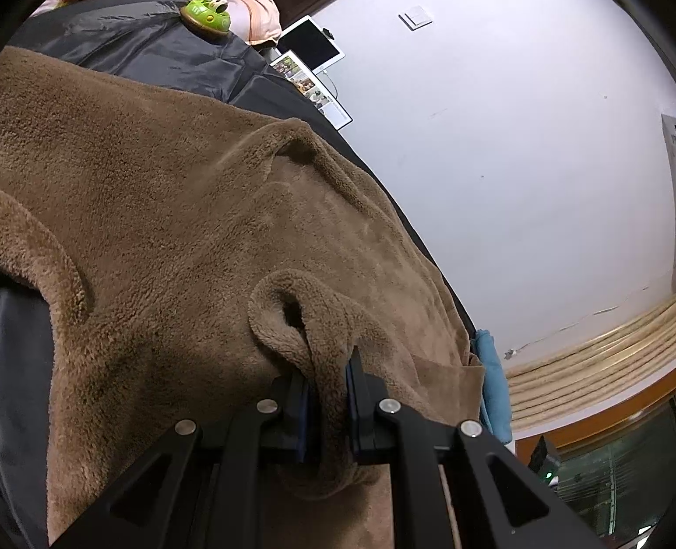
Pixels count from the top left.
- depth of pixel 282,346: 4.1 inches.
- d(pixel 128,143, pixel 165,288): 2.9 inches.
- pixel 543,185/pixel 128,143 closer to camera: Pixel 128,143.
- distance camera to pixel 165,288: 3.6 inches.
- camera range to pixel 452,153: 33.3 inches.
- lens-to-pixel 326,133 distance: 13.1 inches.
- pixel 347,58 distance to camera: 29.3 inches.
